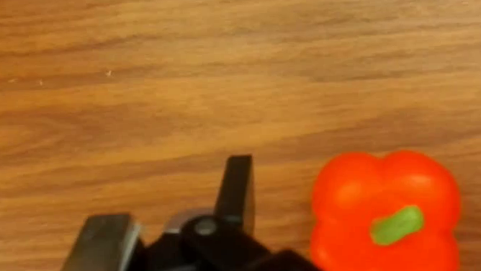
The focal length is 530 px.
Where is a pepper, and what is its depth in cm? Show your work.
Pixel: (386, 210)
Edges: (315, 222), (457, 222)
Size in the image = 457 - 315 = 142 px
Real size ≈ 4.9 cm
Depth = focal length · real size / size in the image = 530 · 4.9 / 142 = 18.3 cm
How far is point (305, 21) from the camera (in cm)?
22.1
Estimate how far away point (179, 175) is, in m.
0.23
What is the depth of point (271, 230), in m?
0.22
